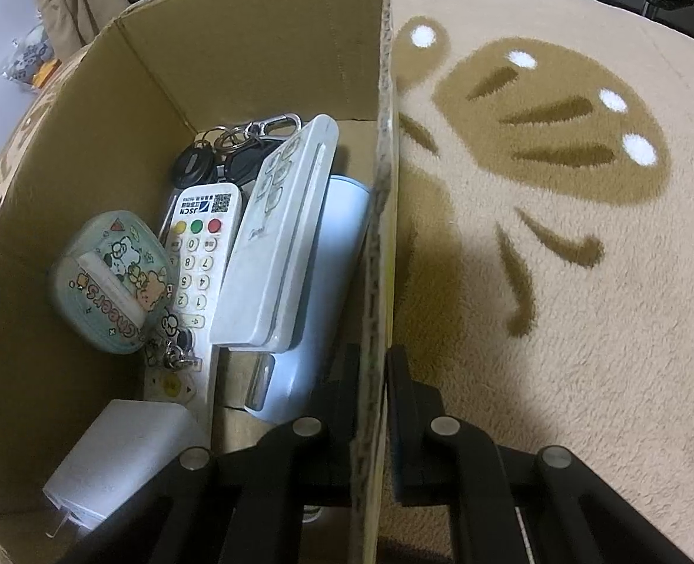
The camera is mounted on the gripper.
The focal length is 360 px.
Distance of the green cartoon case near (x=110, y=284) from the lens? Round it. ~13 cm
In this image, which is closer: the open cardboard box near (x=233, y=43) or the white charger near (x=122, y=455)? the white charger
depth of the pale blue case near (x=328, y=284)
Round it. ~15 cm
What's the spatial distance between the green cartoon case near (x=110, y=284) and the white charger near (x=122, y=455)? Round it. ~7 cm
I'd like to know the distance between the open cardboard box near (x=233, y=43) and the pale blue case near (x=328, y=284). Round it. ~13 cm
Looking at this photo, what's the depth of the spot at pixel (x=610, y=72)? Round it. ~19 cm
